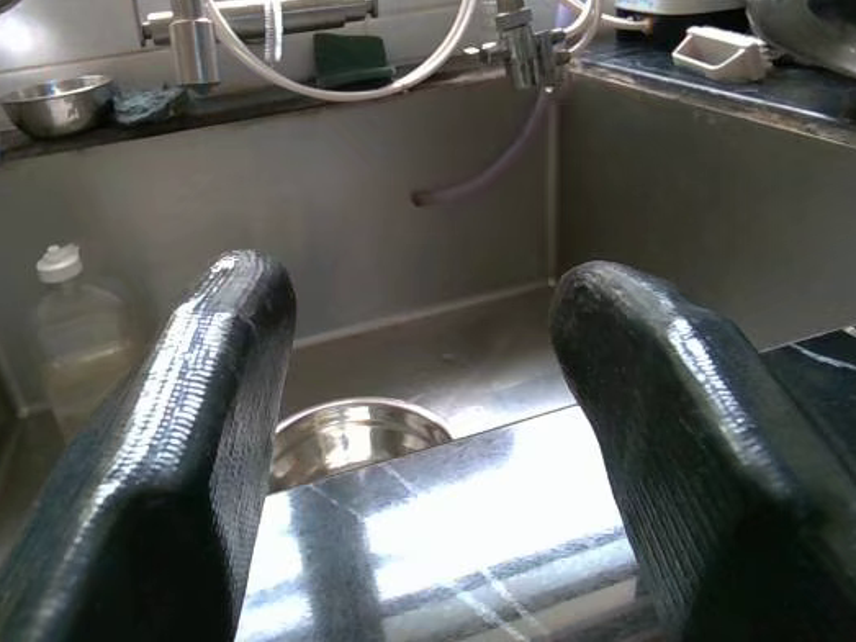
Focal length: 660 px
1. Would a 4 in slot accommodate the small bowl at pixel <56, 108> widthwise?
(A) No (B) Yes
B
